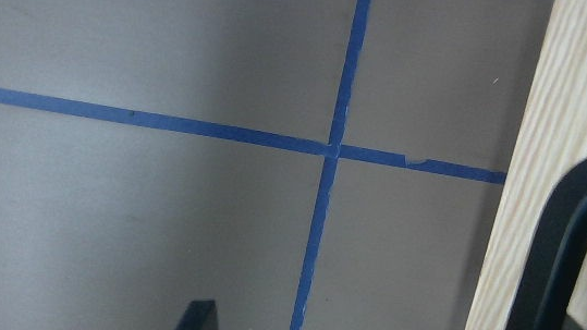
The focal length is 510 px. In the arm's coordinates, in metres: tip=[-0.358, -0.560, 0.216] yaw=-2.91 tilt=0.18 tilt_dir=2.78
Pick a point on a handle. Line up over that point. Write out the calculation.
Handle: pixel (549, 255)
Going straight down, the gripper lands at: (309, 153)
Gap right in the image: about 0.037 m
Gap up in the image: about 0.031 m, ignoring height (the point only appears below the landing spot because of the viewpoint)
Image right, in the arm's axes = (cos(yaw), sin(yaw)) = (cos(-2.91), sin(-2.91)) = (-0.973, -0.230)
Image up, in the arm's axes = (-sin(yaw), cos(yaw)) = (0.230, -0.973)
Move = gap right * image right + gap up * image up = 0.037 * (-0.973, -0.230) + 0.031 * (0.230, -0.973) = (-0.029, -0.039) m
Goal = tip + move = (-0.358, -0.560) + (-0.029, -0.039) = (-0.387, -0.599) m
Length of the move = sqrt((-0.029)^2 + (-0.039)^2) = 0.049 m
Lined up before moving (within 0.02 m)? 0.049 >= 0.02, so no
